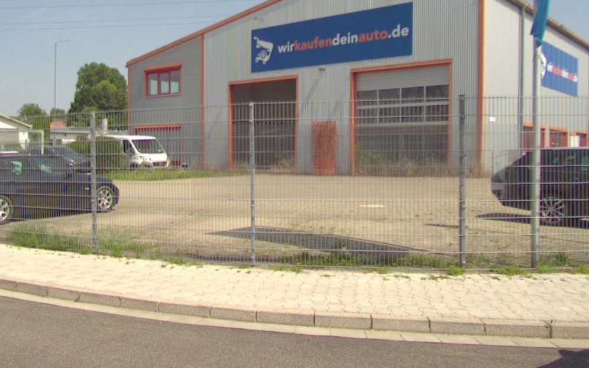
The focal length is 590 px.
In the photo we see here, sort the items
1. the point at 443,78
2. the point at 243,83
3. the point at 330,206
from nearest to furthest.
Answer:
the point at 330,206
the point at 443,78
the point at 243,83

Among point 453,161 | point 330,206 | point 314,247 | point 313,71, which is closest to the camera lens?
point 453,161

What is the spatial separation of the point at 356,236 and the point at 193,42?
76.8 ft

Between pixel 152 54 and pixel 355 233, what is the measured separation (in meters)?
25.3

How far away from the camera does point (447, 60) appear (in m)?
23.7

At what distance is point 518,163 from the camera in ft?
25.1

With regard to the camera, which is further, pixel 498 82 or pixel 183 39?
pixel 183 39

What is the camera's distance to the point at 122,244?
8999 mm

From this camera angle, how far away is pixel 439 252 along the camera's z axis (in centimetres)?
902

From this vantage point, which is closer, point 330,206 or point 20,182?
point 20,182

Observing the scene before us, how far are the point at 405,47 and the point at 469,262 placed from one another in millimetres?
17793

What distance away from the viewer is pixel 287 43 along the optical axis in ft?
90.7

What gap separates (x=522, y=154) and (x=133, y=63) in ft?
96.6

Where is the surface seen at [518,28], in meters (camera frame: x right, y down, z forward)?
(9.13, -6.32, 26.54)

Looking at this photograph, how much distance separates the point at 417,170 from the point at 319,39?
66.1 ft

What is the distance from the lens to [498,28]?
2426 cm

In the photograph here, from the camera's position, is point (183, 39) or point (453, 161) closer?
point (453, 161)

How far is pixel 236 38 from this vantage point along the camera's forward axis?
2931 centimetres

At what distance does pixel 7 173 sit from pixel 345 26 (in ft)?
63.5

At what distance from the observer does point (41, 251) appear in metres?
8.57

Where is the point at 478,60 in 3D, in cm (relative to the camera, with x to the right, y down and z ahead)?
(658, -442, 2308)

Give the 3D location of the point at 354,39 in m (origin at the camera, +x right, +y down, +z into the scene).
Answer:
(2.47, -5.97, 25.77)

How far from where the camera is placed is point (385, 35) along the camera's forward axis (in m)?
25.0
